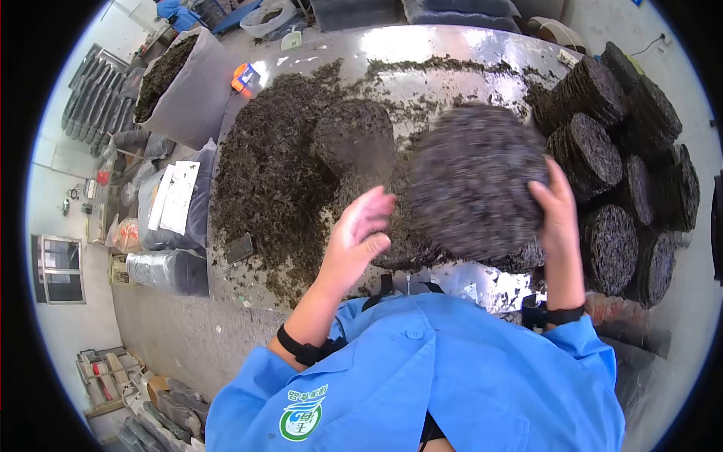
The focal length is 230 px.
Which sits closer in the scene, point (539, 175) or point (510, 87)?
point (539, 175)

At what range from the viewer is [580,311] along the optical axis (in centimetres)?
22.1

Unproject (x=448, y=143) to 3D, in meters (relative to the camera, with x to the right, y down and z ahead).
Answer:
(0.086, -0.101, 0.259)

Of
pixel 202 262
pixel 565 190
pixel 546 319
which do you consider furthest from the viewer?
pixel 202 262

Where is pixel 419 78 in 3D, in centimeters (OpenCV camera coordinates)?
(15.0, -52.5, 69.2)

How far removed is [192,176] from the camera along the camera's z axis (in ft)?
2.297

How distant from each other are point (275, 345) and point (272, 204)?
1.657 feet

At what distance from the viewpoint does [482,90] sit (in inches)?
25.70

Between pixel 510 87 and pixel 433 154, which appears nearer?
pixel 433 154

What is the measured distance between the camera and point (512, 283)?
590 millimetres

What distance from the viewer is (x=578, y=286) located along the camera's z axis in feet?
0.730

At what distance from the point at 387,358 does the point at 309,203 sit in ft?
1.824

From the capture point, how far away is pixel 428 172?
10.56 inches

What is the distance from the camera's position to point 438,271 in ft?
2.072

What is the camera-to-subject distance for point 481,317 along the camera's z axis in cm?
27.5

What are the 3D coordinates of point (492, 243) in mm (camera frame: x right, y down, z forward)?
(148, 21, 271)

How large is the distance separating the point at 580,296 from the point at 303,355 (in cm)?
40.0

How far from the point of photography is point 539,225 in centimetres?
26.3

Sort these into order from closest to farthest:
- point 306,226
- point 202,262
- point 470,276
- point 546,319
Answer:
1. point 546,319
2. point 470,276
3. point 306,226
4. point 202,262

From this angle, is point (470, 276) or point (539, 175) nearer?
point (539, 175)

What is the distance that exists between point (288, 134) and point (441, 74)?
23.01 inches

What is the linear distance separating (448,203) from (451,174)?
0.036 metres

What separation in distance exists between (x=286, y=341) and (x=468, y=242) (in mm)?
279
